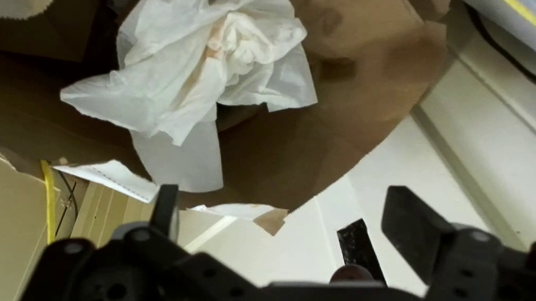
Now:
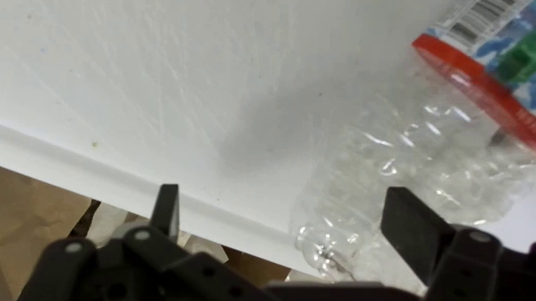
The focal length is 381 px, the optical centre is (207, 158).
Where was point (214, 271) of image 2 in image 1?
on the gripper
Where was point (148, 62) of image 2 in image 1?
out of view
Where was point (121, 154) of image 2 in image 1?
out of view
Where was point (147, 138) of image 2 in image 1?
out of view
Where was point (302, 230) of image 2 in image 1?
out of view
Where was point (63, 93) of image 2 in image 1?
out of view
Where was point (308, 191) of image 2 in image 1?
out of view
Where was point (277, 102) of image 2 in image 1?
out of view
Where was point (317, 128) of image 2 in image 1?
out of view
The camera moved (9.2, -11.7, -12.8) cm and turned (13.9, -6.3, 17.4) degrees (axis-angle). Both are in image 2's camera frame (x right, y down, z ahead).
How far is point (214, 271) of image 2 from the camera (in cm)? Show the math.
Match in image 1: it moves with the camera, so can't triangulate
Depth ≈ 9.1 cm
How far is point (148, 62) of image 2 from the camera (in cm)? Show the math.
Match in image 1: out of view, so can't triangulate
Depth ≈ 15.9 cm
